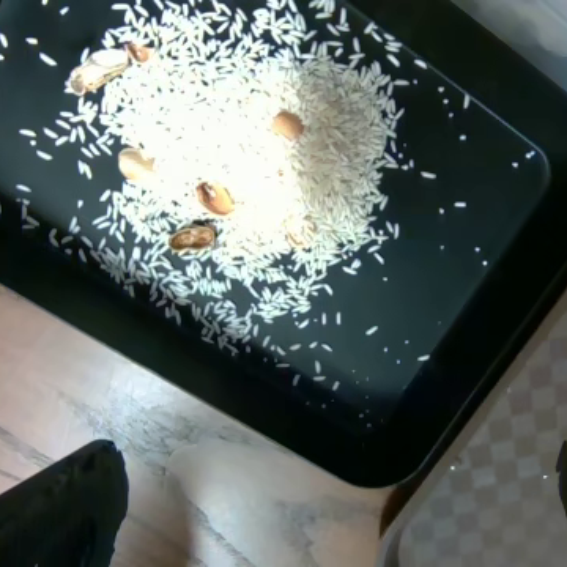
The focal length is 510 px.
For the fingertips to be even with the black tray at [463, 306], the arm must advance 6.1 inches.
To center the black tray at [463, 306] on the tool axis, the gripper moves 2.5 inches to the right and 2.0 inches down.
